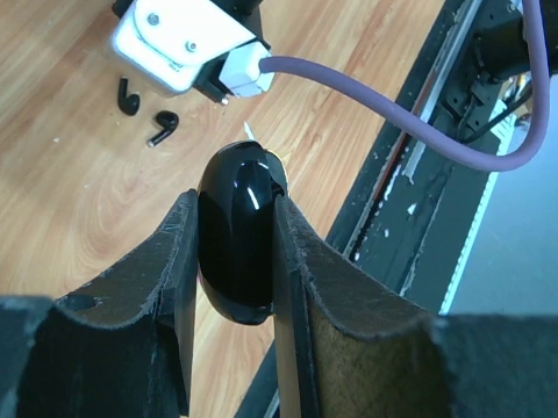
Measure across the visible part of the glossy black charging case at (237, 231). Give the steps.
Actual span ≈ 5.2 cm
Opposite edges: (227, 319), (248, 140)
Span in pixels = √((248 − 227)² + (319 − 140)²) = 180 px
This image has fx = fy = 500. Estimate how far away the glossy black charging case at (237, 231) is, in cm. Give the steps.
Distance from the camera = focal length × actual span / span in pixels = 500 × 5.2 / 180 = 14.4 cm
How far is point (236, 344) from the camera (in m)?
0.405
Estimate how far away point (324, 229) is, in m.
0.464
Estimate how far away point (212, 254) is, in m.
0.139
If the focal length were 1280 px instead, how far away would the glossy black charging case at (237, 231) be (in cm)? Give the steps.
Distance from the camera = focal length × actual span / span in pixels = 1280 × 5.2 / 180 = 37.0 cm
